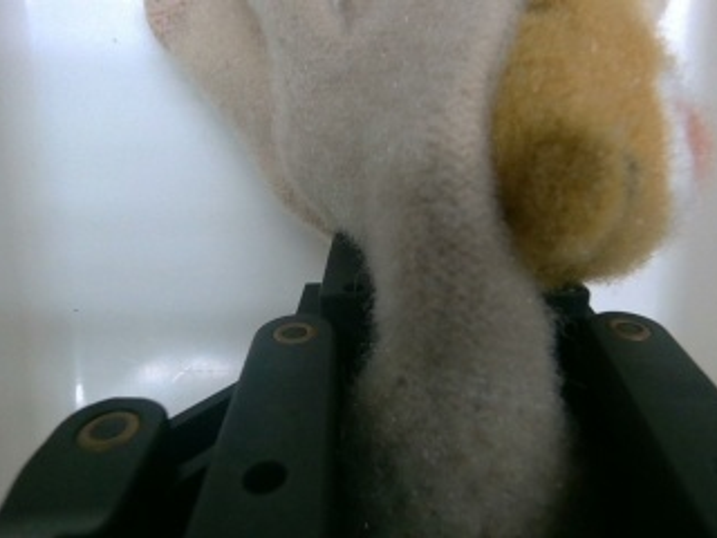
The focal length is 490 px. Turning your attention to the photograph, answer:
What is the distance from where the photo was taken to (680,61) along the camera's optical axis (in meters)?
0.15

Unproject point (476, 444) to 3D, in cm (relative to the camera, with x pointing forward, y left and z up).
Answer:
(6.7, -1.7, -2.5)

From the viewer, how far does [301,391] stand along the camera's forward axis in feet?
0.22

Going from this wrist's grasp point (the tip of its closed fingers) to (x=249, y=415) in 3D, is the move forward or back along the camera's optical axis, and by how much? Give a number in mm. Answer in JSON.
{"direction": "back", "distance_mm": 44}

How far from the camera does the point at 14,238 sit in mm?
126

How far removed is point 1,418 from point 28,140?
7.1cm

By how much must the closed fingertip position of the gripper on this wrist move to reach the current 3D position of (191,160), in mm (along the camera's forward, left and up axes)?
(23, 57, 24)

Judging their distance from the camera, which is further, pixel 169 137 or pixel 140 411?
pixel 169 137

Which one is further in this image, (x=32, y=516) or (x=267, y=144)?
(x=267, y=144)

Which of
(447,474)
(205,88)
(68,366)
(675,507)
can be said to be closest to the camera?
(675,507)

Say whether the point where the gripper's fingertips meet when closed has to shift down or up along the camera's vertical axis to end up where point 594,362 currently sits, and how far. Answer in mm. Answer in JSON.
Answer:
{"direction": "down", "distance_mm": 19}

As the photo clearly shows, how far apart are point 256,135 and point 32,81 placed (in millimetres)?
58

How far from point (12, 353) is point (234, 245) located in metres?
0.06

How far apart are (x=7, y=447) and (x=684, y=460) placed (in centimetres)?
15.2

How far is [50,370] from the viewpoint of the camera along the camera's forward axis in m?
0.13

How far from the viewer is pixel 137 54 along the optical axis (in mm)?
125

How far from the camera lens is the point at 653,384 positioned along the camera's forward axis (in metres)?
0.06

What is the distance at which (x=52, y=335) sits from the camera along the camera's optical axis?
5.13 inches

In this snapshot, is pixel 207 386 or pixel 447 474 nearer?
pixel 447 474

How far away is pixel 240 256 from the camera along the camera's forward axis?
13.5 cm

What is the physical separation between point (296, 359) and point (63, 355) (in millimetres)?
89

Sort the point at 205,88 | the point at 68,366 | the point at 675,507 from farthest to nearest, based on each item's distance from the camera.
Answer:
the point at 68,366 > the point at 205,88 > the point at 675,507

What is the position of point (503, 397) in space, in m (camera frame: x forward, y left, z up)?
(0.068, -0.021, -0.018)

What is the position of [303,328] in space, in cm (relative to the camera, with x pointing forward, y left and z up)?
(8.3, 0.9, -1.0)

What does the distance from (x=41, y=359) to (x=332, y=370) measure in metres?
0.10

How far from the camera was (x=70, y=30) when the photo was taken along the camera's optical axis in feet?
0.40

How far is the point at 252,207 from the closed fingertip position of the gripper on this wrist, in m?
0.05
